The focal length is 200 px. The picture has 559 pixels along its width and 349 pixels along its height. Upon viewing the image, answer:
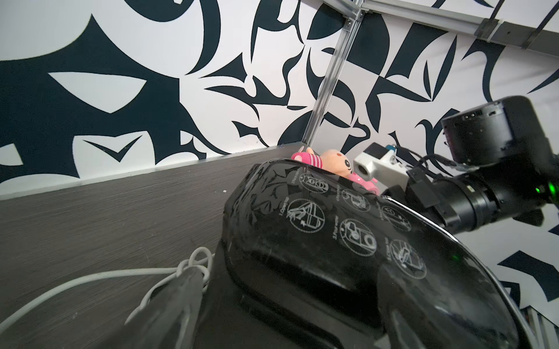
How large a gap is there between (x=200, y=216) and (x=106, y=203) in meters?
0.15

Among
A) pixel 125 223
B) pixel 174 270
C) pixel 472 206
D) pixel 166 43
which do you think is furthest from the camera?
pixel 166 43

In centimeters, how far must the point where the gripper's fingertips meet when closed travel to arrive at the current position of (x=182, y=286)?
4.5

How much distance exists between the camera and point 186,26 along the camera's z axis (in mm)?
361

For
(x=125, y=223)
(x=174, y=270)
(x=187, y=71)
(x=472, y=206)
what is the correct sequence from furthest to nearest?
(x=187, y=71) → (x=125, y=223) → (x=174, y=270) → (x=472, y=206)

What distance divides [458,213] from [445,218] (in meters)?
0.02

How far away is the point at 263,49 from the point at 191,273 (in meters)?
0.52

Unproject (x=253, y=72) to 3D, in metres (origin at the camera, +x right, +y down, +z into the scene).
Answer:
(-0.081, -0.233, 0.506)

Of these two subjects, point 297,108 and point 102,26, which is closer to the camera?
point 102,26

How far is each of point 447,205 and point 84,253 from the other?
453 millimetres

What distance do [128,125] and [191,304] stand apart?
421 millimetres

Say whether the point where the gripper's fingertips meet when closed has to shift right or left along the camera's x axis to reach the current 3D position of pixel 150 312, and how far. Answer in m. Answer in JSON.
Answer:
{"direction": "left", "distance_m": 0.043}

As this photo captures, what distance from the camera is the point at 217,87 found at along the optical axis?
0.47 meters

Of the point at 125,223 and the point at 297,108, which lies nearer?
the point at 125,223

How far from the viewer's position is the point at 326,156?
56.3 centimetres

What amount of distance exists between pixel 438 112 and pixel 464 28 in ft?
0.58

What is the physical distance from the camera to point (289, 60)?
0.56m

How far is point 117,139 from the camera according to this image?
1.254 feet

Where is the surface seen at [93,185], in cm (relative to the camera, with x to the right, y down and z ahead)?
(-34.8, 2.9, 35.3)

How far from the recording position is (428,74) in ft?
1.70

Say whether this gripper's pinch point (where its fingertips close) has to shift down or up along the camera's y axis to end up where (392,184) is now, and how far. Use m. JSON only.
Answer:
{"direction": "up", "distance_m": 0.031}

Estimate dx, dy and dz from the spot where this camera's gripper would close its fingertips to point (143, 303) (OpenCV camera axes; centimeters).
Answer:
(-16.7, 10.0, 13.5)

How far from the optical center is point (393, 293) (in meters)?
0.08

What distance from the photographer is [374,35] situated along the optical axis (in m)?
0.59

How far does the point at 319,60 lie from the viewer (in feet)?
2.10

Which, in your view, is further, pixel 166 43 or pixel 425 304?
pixel 166 43

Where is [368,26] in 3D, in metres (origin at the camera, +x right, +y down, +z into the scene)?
(0.255, -0.407, 0.596)
